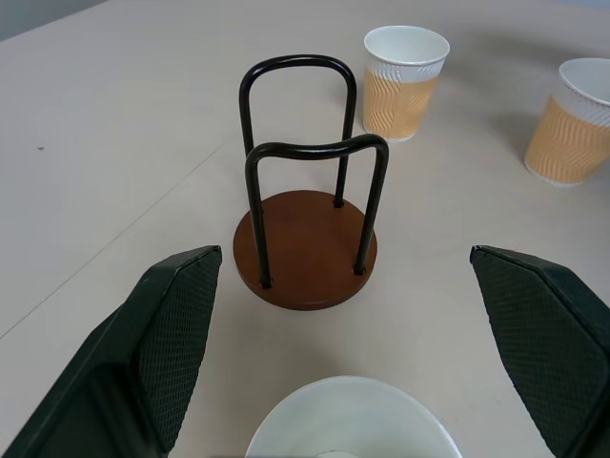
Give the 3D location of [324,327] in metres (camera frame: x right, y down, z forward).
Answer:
(0.012, 0.063, 0.244)

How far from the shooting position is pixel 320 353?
0.763 ft

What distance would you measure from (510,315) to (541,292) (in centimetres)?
1.4

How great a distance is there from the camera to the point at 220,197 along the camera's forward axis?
12.68 inches

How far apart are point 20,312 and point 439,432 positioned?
0.274 m

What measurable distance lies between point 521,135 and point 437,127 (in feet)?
0.278

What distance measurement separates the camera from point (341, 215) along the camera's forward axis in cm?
29.4

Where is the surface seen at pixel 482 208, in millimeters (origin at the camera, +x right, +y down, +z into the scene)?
(148, -18, 313)

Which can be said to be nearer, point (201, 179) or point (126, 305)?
point (126, 305)

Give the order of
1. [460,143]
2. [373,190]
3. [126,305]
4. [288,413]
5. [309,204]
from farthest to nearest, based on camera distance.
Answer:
1. [460,143]
2. [309,204]
3. [373,190]
4. [288,413]
5. [126,305]

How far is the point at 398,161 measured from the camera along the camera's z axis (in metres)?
0.353

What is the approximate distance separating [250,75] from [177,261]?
6.20 inches

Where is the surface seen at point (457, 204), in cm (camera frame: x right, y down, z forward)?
(12.7, -2.1, 31.6)

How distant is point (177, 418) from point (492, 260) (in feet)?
0.262

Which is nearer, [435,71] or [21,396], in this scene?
[21,396]

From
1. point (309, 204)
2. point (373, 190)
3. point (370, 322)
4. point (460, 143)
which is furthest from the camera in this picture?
point (460, 143)

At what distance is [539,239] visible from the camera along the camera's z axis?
291 mm

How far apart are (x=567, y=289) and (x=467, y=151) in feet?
1.058

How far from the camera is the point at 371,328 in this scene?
0.799ft

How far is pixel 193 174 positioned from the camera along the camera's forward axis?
0.342 metres

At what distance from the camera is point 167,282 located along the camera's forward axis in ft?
0.236

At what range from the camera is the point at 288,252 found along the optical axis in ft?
0.891

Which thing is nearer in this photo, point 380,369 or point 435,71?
point 380,369
